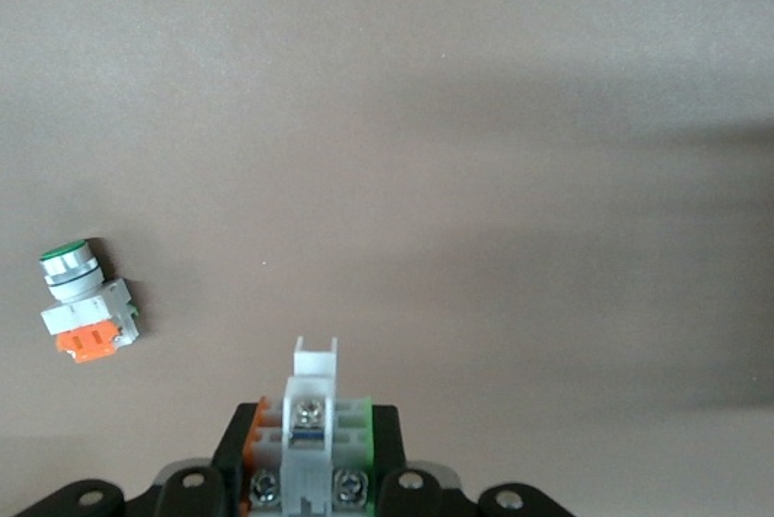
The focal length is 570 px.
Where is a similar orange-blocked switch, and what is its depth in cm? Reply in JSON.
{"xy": [89, 342], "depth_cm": 30.7}
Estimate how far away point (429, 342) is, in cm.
33.5
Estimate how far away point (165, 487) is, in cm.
11.6
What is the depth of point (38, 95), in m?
0.297
